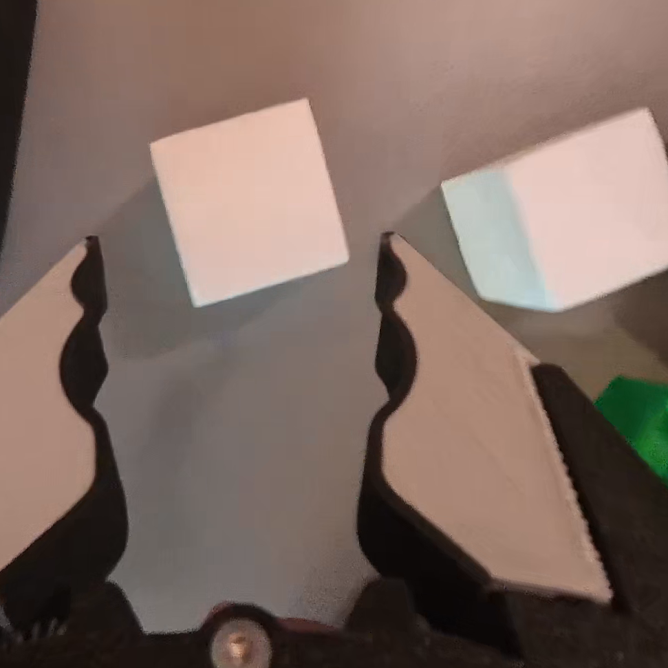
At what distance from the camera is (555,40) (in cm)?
22.3

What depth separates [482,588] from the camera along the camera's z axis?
0.220ft

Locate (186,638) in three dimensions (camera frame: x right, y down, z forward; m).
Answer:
(-0.015, 0.029, 0.053)

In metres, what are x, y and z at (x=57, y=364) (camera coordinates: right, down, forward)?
(-0.046, 0.005, 0.085)

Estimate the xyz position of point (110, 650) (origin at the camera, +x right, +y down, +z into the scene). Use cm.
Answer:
(-2.1, 2.9, 5.1)

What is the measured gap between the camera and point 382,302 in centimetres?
13.1

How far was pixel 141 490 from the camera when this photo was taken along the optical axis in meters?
0.210

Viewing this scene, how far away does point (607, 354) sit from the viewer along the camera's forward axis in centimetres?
24.9

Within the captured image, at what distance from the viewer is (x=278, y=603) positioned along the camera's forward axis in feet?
0.756

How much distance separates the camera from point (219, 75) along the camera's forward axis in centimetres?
19.4

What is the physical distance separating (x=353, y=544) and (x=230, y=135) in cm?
16.7

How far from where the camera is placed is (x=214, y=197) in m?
0.154

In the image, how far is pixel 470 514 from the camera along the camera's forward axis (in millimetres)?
74
